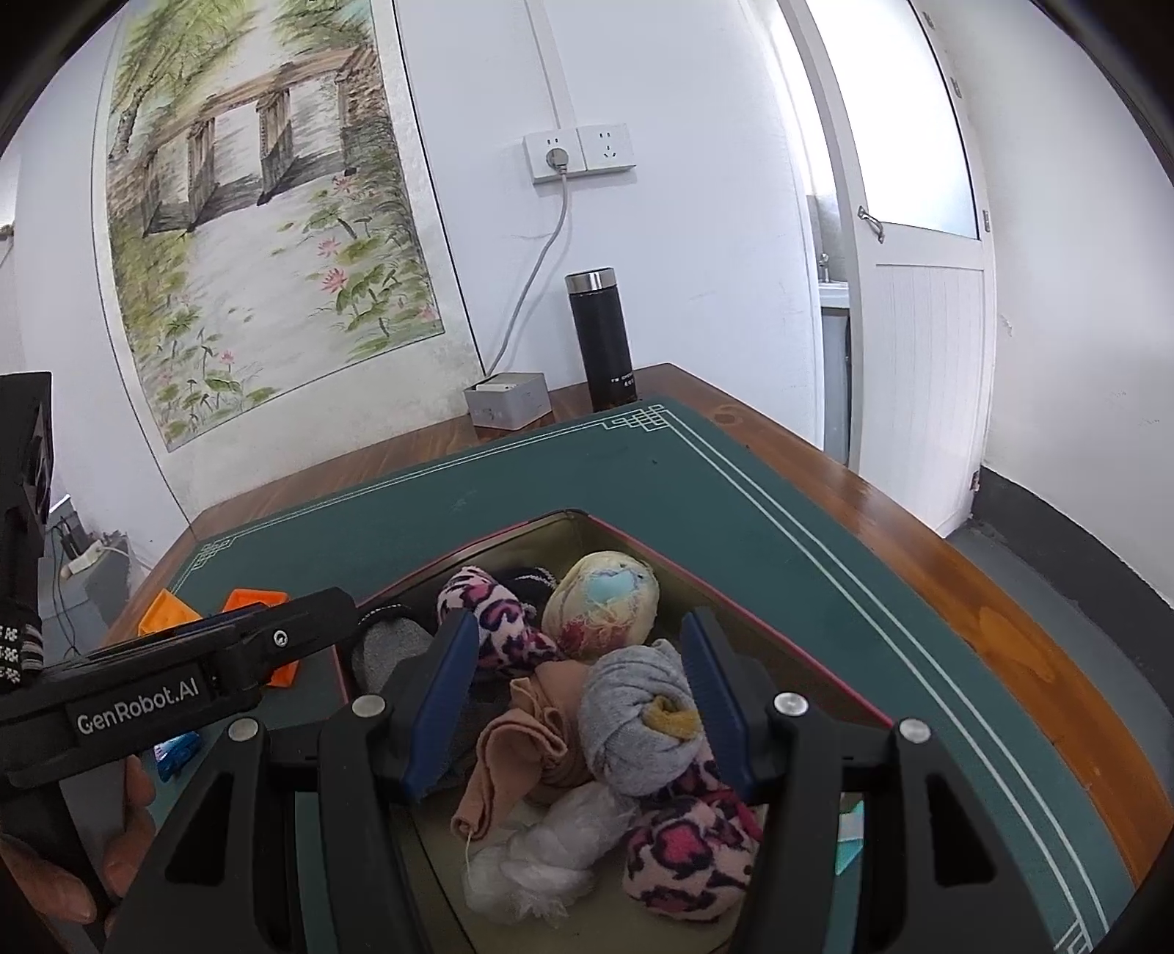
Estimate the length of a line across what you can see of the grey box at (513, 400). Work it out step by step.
True size ≈ 12.4 cm
Opposite edges: (468, 411), (548, 392)
Apparent size = √((548 - 468)² + (411 - 392)²) = 82 px
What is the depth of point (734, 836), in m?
0.12
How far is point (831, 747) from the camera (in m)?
0.06
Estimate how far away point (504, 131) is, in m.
0.54
